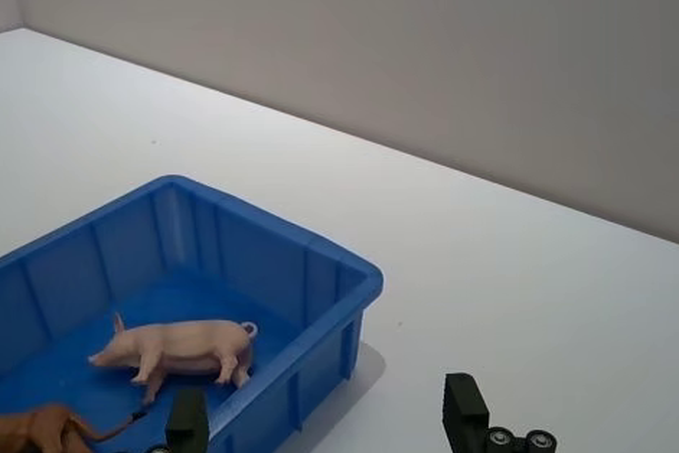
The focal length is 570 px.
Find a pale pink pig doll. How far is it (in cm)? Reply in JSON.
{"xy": [159, 351], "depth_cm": 31.8}
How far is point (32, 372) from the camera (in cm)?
33.6
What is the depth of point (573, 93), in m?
0.450
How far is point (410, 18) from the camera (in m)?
0.501
